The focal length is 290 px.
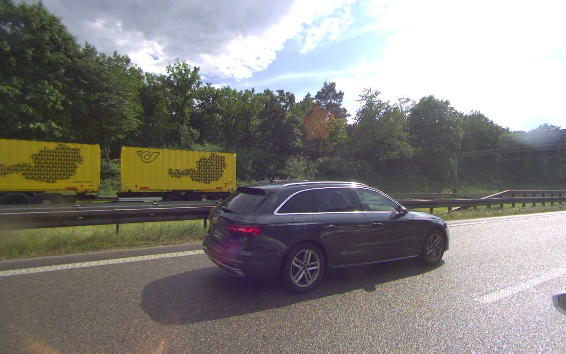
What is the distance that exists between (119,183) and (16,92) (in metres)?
13.0

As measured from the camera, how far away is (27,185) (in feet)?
51.1

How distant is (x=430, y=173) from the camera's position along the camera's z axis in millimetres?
56370

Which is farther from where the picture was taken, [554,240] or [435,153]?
[435,153]

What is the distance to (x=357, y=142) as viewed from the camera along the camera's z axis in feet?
173

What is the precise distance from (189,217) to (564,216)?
16.5m

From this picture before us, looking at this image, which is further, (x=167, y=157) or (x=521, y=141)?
(x=521, y=141)

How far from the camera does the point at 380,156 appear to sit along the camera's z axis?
43.1 m

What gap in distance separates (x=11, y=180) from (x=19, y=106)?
982 cm

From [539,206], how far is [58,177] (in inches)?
1073

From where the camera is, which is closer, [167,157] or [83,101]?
[167,157]

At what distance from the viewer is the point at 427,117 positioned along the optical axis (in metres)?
54.5

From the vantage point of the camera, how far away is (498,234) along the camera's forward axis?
8165 millimetres

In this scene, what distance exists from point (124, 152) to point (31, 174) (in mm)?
4604

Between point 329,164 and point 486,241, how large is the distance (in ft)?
118

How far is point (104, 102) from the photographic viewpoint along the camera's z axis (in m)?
28.0

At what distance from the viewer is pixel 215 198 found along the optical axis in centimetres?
342

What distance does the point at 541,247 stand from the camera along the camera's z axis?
6.75 metres

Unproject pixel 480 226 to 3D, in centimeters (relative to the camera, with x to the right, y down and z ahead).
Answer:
(652, 151, 965)

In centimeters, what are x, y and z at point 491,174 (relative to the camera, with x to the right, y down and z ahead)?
(5068, -108, 7137)

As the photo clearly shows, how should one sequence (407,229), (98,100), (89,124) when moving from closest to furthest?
(407,229)
(98,100)
(89,124)

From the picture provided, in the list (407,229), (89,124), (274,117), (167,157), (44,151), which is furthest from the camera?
(274,117)

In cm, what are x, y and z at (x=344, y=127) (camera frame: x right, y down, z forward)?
(1060, -881, 5196)
